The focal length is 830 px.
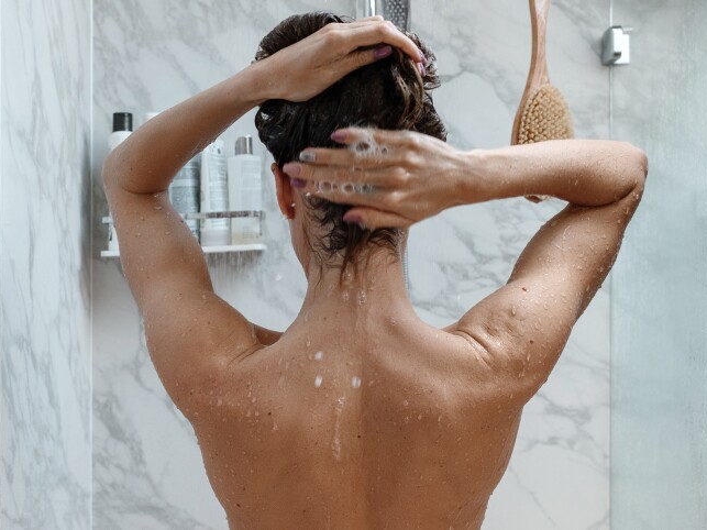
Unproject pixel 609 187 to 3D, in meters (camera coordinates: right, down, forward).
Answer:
(0.35, -0.11, 1.14)

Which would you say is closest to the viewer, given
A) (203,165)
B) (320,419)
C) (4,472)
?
(320,419)

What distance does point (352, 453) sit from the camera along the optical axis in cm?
103

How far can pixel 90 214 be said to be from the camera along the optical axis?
1.86m

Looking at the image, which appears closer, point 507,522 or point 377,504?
point 377,504

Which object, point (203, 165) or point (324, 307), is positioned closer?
point (324, 307)

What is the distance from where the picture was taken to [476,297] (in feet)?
6.24

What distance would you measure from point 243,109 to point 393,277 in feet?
0.94

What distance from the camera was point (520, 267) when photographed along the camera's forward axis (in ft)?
3.70

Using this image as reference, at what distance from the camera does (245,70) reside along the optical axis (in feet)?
3.45

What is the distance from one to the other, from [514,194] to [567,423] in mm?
993

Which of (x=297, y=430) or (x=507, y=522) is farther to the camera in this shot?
(x=507, y=522)

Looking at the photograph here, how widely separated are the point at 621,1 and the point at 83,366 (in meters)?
1.42

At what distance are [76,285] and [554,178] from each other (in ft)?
3.64

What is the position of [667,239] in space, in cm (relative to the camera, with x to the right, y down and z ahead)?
(62, -5, 165)

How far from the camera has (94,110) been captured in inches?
74.0

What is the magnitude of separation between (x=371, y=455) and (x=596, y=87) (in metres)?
1.19

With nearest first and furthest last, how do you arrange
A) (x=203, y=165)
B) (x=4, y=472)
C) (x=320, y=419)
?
(x=320, y=419) → (x=4, y=472) → (x=203, y=165)

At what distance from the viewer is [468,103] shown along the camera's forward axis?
189 cm

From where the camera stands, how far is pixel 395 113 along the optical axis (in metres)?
0.99

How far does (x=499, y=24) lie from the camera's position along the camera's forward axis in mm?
1890

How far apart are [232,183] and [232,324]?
2.49 feet

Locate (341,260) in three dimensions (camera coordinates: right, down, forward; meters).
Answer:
(-0.02, -0.01, 1.05)
